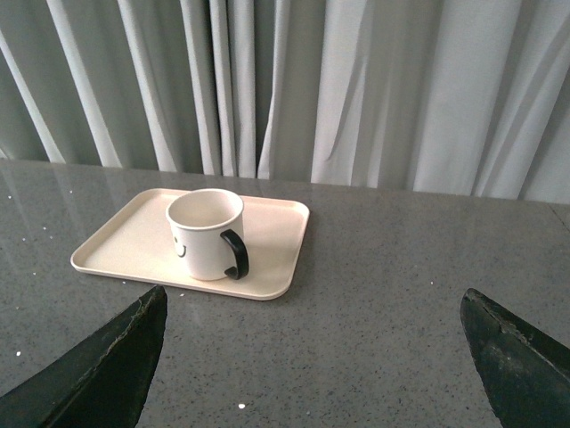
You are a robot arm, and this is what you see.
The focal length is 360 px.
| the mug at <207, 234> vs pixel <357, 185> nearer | mug at <207, 234> |
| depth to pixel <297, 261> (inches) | 19.0 |
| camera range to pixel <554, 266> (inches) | 18.5 |
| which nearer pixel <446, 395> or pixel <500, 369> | pixel <500, 369> |
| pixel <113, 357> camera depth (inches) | 2.8 |
